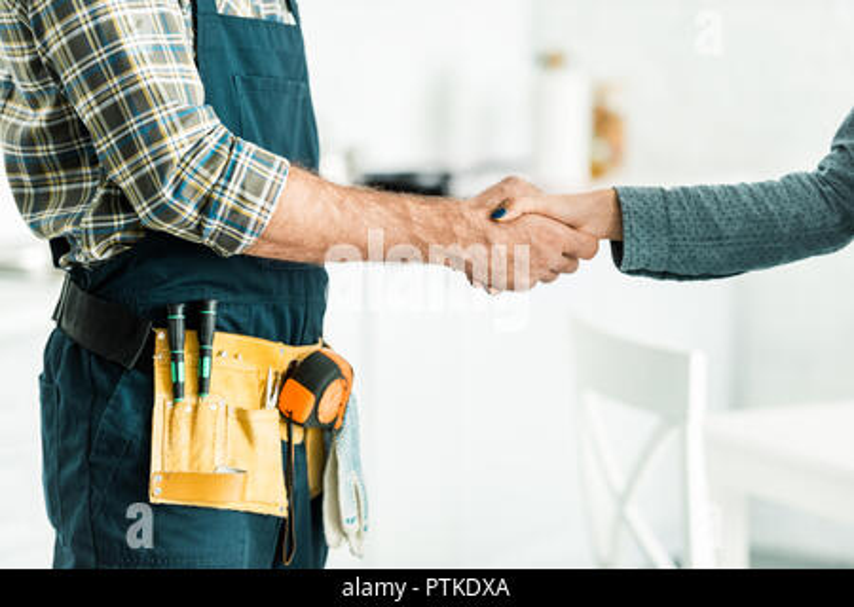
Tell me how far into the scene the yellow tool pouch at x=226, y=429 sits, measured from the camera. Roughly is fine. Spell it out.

six feet

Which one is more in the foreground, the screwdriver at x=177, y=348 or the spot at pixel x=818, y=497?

the screwdriver at x=177, y=348

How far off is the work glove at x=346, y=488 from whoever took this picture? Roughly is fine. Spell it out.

six feet

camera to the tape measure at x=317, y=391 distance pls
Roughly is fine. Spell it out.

six feet

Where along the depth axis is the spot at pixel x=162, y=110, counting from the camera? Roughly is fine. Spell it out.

five feet

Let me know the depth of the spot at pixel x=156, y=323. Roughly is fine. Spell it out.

six feet

